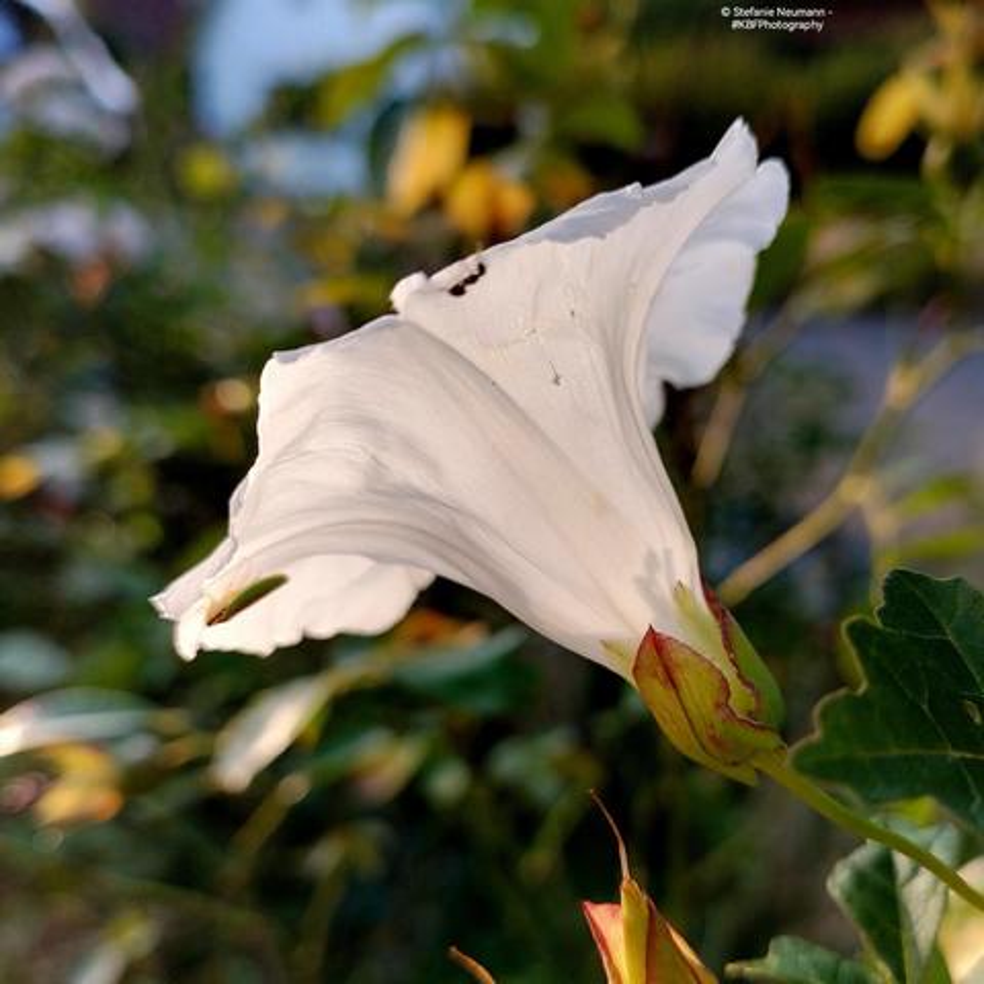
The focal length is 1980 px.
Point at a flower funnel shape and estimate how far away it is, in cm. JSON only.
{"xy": [499, 435], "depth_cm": 15.4}
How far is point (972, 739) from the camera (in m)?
0.140
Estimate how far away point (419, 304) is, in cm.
14.7
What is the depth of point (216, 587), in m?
0.148
